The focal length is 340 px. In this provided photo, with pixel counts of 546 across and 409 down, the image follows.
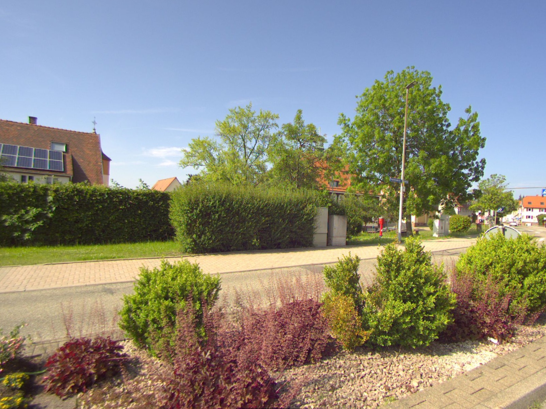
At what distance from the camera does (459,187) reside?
23108 millimetres

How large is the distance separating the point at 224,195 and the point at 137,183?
19.6 feet

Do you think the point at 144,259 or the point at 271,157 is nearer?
the point at 144,259

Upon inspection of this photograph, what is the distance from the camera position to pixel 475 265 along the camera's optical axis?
14.4 ft

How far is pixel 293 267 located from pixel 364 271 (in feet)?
6.03

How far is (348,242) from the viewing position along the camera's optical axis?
1439 centimetres

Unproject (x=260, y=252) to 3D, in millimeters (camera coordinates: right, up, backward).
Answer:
(-403, -1504, -10838)

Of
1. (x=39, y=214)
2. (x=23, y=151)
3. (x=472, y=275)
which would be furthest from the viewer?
(x=23, y=151)

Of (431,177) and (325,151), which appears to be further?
(431,177)

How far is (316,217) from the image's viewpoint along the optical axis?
13.0m

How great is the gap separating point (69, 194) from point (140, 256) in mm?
5191

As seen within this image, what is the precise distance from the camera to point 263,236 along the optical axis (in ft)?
38.2

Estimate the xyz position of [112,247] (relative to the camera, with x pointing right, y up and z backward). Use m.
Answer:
(-5.15, -1.33, -10.78)

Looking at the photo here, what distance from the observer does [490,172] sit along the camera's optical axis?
136ft

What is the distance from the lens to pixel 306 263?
984 cm

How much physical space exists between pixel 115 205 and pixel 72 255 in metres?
4.48

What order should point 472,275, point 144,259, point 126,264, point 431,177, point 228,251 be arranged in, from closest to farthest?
point 472,275
point 126,264
point 144,259
point 228,251
point 431,177

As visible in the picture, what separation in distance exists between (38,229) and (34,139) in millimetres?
21914

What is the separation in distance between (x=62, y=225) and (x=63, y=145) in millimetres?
21678

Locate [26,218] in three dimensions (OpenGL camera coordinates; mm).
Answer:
(-8598, -485, -11746)

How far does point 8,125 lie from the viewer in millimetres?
28678

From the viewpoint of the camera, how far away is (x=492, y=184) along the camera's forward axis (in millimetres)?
41244

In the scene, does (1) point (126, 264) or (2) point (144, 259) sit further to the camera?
(2) point (144, 259)
